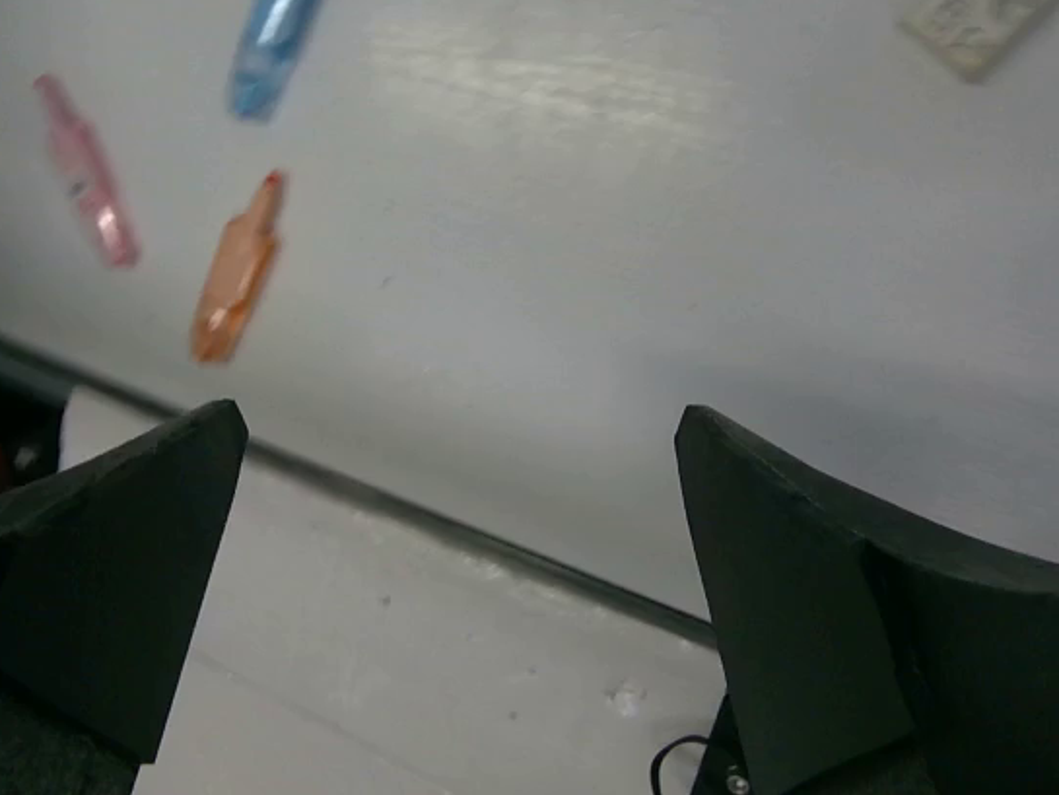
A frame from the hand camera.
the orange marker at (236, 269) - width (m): 0.029
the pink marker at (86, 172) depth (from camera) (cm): 42.2
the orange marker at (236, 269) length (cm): 11.3
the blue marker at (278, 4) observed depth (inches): 14.0
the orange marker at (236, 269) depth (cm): 39.5
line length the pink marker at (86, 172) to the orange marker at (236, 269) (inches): 4.4
